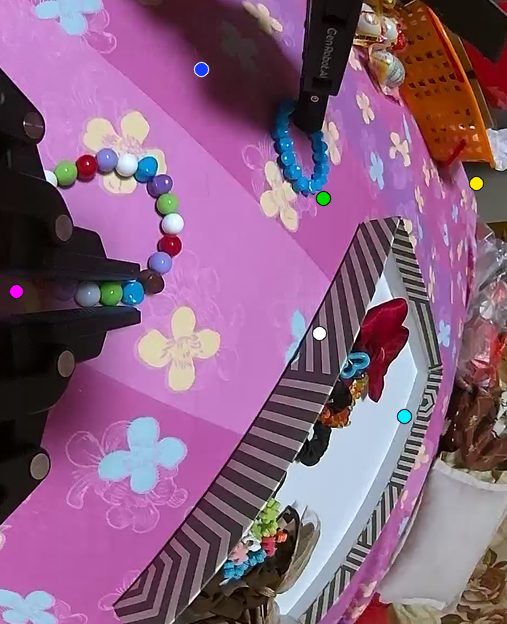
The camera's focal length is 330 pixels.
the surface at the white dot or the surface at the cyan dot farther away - the surface at the cyan dot
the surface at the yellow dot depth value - 129.0 cm
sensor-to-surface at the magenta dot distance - 9.5 cm
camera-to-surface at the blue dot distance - 14.6 cm
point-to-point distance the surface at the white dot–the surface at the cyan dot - 22.9 cm
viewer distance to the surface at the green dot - 22.3 cm
